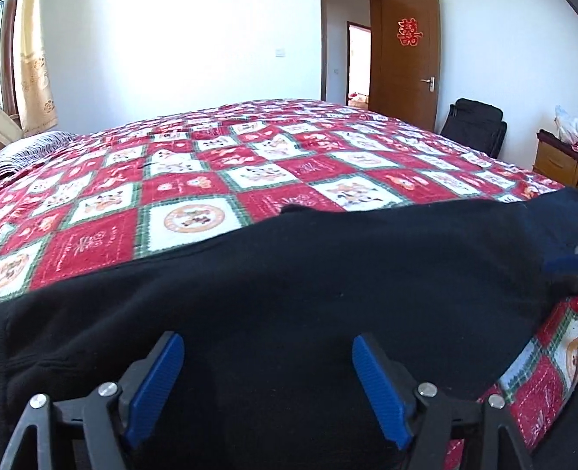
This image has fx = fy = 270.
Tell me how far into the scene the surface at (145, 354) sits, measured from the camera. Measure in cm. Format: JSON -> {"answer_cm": 9.1}
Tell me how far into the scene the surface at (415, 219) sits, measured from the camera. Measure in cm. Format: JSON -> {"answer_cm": 19.6}
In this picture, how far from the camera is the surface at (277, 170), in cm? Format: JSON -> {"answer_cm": 34.1}
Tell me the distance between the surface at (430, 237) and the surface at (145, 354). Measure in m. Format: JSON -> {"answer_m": 0.188}
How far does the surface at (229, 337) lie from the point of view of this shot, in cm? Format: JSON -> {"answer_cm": 10.8}
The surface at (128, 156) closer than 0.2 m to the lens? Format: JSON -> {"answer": false}
